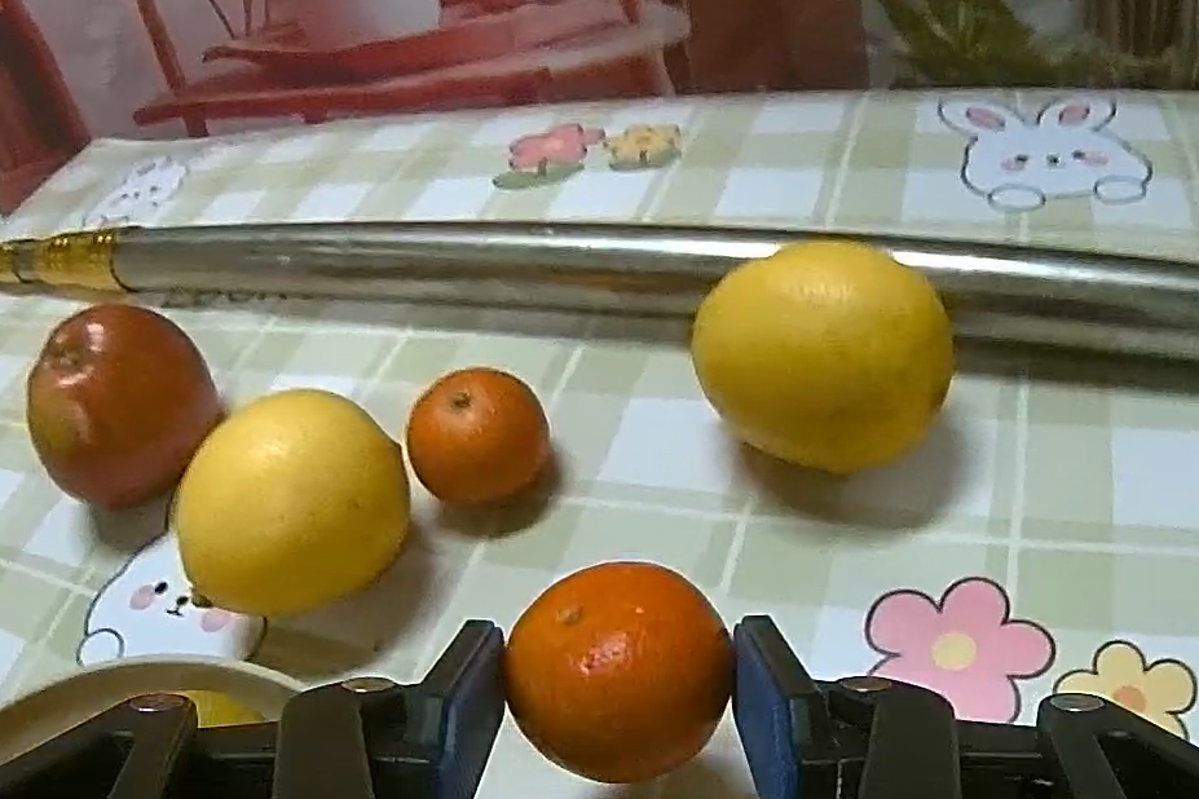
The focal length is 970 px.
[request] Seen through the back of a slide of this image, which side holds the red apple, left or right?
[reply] Right.
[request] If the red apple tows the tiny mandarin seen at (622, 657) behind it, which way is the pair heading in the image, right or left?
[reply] Left.
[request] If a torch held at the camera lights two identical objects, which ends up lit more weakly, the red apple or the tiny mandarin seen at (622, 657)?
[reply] The red apple.
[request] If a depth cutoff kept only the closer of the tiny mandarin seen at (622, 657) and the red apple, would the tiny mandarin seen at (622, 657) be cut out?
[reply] No.
